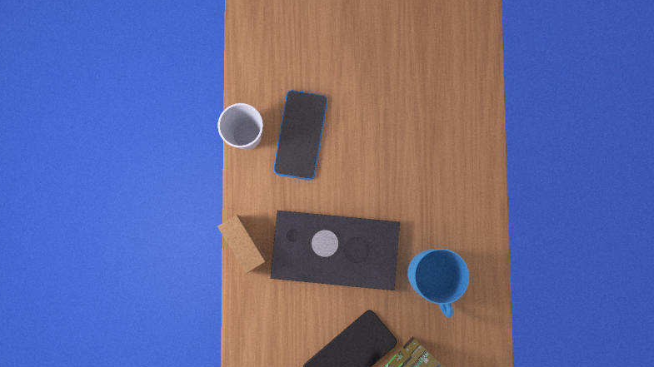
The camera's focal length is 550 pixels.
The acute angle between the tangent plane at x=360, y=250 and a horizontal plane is 0°.
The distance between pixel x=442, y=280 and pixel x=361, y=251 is 15.0 cm.
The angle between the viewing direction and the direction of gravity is 6°.
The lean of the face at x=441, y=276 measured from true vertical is 90°.
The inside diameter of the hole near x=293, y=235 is 2.2 cm.
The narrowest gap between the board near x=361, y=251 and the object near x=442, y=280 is 2.1 cm.
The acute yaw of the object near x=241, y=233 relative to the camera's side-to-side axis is 58°.
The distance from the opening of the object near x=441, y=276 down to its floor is 8.4 cm.
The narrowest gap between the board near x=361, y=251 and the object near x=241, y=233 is 0.8 cm.
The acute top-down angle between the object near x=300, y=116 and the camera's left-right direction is 81°.
